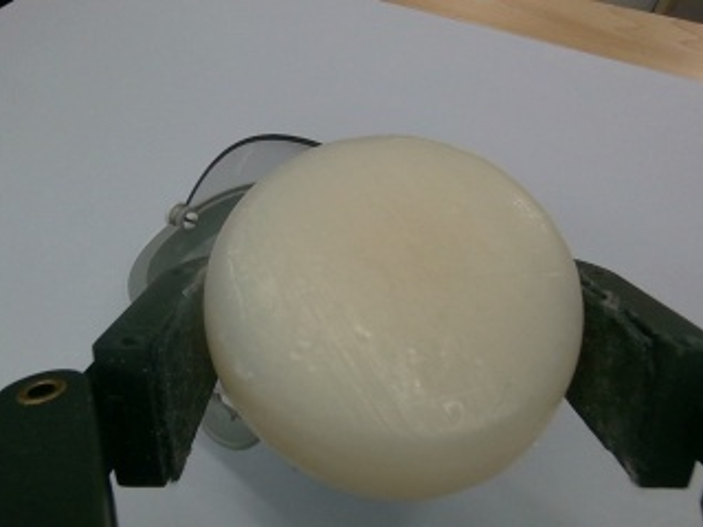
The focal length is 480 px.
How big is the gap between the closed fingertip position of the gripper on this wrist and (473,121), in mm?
172

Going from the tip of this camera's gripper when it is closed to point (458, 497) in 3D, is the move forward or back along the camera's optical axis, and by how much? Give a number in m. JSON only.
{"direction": "forward", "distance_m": 0.042}

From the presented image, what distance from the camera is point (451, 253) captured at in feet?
0.23

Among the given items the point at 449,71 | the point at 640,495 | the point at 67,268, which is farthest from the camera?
the point at 449,71

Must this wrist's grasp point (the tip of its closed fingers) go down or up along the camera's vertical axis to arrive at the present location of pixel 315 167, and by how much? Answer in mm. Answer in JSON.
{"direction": "up", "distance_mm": 23}

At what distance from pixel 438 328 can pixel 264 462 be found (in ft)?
0.41

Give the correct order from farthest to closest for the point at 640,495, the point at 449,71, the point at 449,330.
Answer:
1. the point at 449,71
2. the point at 640,495
3. the point at 449,330

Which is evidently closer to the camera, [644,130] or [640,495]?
[640,495]

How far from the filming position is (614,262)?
0.648 ft

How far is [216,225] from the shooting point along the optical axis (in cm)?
17.9

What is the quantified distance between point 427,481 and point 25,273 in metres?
0.24

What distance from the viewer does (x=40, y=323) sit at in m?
0.21

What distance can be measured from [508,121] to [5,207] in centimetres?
27.3

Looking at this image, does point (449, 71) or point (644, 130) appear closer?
point (644, 130)

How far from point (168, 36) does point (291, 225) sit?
324 millimetres

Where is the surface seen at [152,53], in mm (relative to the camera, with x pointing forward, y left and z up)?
(321, 135, 143)

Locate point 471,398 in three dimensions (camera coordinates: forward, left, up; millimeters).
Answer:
(63, -16, -18)

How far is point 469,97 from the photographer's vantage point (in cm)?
26.4

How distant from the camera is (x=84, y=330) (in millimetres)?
205

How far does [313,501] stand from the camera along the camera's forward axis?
0.16 meters

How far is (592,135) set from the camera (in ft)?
0.78

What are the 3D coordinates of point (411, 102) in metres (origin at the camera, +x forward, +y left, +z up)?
(0.266, -0.034, 0.090)

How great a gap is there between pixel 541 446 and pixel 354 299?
0.416ft

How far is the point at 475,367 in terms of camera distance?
6.5cm

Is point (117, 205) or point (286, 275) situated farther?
point (117, 205)

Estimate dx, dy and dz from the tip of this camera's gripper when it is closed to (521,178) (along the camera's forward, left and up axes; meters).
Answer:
(0.115, -0.074, 0.047)

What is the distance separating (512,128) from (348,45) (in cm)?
12.4
